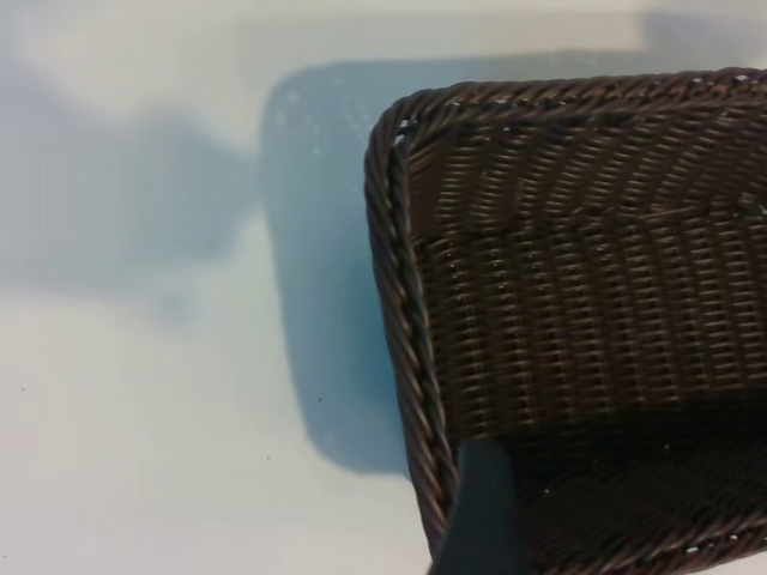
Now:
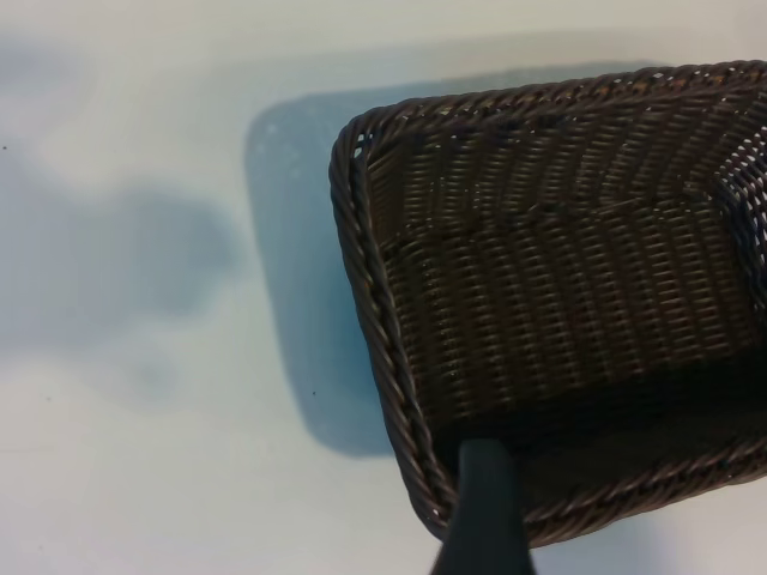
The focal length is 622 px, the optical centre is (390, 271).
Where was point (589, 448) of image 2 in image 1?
[616, 483]
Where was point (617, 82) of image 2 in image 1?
[697, 81]
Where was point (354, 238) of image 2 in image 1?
[387, 243]
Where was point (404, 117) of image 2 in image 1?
[455, 104]
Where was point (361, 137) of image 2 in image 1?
[404, 122]
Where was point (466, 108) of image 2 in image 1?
[526, 98]
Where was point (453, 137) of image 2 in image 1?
[506, 129]
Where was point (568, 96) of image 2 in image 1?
[641, 93]
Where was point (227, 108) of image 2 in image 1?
[244, 68]
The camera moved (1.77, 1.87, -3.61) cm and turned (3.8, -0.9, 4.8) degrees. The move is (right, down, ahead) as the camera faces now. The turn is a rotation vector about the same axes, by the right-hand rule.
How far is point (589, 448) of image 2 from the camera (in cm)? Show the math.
In image 1: (616, 483)
Lens distortion: small
Without the rotation = (616, 483) rotated by (-3.8, 0.9, -4.8) degrees = (652, 511)
Shift in x = 652 − 589 = 63 px
Pixels from centre = 652 − 390 = 262 px
Depth = (focal length × move right − pixels from centre × move ahead) ÷ shift = (622 × 1.77 − 262 × (-3.61)) ÷ 63 = (1100.94 − (-945.82)) ÷ 63 = 2046.76 ÷ 63 = 32.5 cm
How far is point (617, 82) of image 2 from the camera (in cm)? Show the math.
In image 1: (697, 81)
Lens distortion: small
Without the rotation = (697, 81) rotated by (-3.8, 0.9, -4.8) degrees = (688, 99)
Shift in x = 688 − 617 = 71 px
Pixels from centre = 688 − 390 = 298 px
Depth = (focal length × move right − pixels from centre × move ahead) ÷ shift = (622 × 1.77 − 298 × (-3.61)) ÷ 71 = (1100.94 − (-1075.78)) ÷ 71 = 2176.72 ÷ 71 = 30.7 cm
